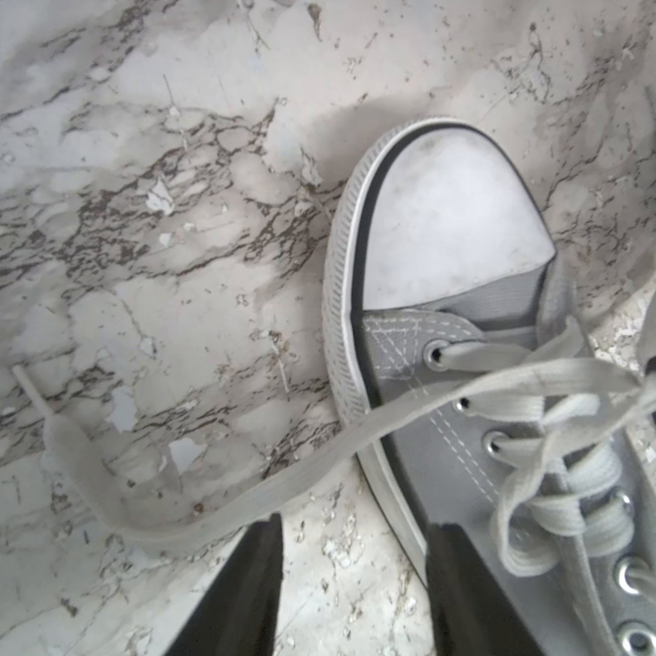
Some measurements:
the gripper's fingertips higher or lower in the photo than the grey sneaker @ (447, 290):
lower
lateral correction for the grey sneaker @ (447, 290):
right
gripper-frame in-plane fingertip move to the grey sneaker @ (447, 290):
right: 2.8 centimetres, then up: 3.2 centimetres
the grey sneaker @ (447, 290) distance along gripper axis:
5.4 centimetres
